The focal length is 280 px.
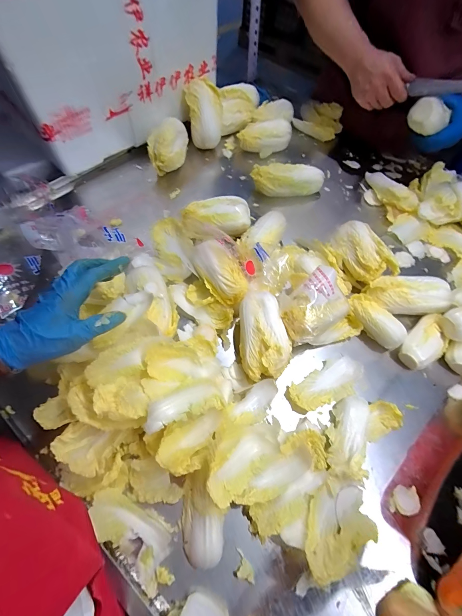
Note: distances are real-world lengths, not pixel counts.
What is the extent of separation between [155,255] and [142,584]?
0.49 metres

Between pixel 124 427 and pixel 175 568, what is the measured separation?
0.19m

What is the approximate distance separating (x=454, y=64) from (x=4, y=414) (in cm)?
104.5

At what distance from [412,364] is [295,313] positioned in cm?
21.9

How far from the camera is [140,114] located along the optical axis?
67.3 centimetres

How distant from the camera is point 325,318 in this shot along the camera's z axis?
0.44 metres

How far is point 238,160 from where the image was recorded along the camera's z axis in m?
0.76

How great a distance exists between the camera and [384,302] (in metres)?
0.50

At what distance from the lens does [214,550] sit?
1.106 ft

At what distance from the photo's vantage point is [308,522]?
1.165 ft

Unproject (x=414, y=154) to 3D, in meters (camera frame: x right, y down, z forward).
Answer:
(0.499, -0.418, 0.762)

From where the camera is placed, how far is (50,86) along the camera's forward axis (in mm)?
655

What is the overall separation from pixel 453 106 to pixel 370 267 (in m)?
0.39

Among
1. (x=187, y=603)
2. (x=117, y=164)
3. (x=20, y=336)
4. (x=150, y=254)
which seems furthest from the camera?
(x=117, y=164)

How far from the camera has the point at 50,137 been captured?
56.8 cm

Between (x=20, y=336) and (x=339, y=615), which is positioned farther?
(x=339, y=615)

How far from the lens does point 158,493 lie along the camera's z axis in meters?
0.37

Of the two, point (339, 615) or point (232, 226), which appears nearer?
point (339, 615)

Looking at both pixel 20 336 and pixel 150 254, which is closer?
pixel 20 336

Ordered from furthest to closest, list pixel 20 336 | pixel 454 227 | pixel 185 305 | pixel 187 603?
pixel 454 227 → pixel 185 305 → pixel 187 603 → pixel 20 336

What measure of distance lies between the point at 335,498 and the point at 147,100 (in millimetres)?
858

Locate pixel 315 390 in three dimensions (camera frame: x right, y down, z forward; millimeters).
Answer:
(135, 132, 449)

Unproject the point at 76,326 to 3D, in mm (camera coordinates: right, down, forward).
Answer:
(-166, 20, 301)
